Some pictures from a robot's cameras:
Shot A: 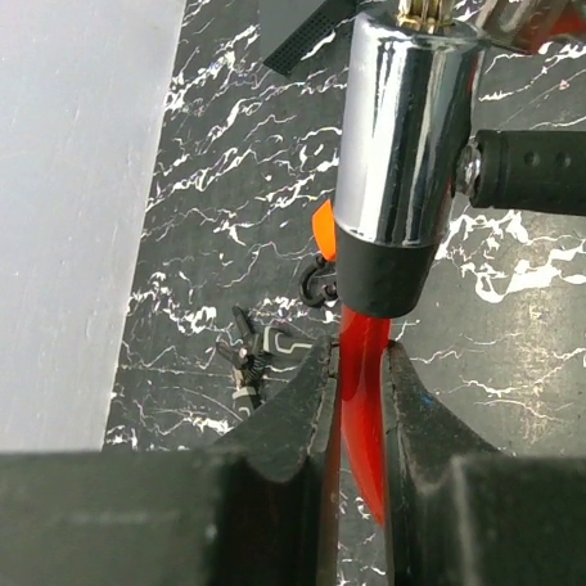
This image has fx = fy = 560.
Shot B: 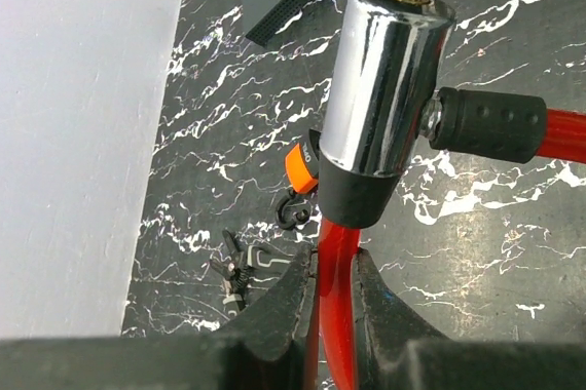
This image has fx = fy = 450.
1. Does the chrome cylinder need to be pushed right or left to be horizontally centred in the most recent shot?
left
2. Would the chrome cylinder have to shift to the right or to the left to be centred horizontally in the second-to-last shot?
left
